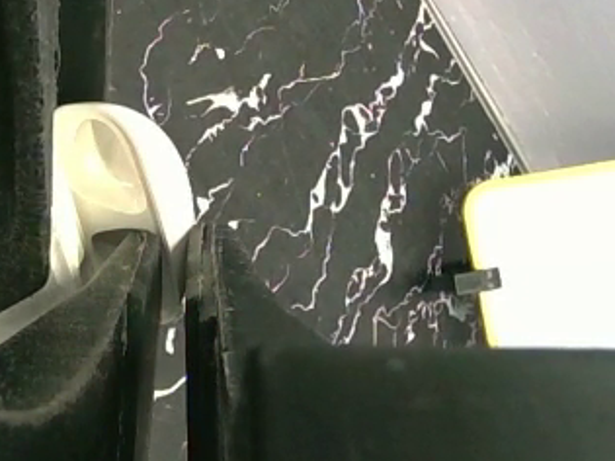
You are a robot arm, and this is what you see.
From the lens, the surface at (266, 213) is about 40.4 cm away.
From the lens, the surface at (506, 10) is about 57.1 cm away.
From the lens, the surface at (49, 208) is about 11.0 cm away.
From the lens, the surface at (473, 174) is about 56.3 cm away.
From the lens, the surface at (383, 24) is about 50.8 cm away.
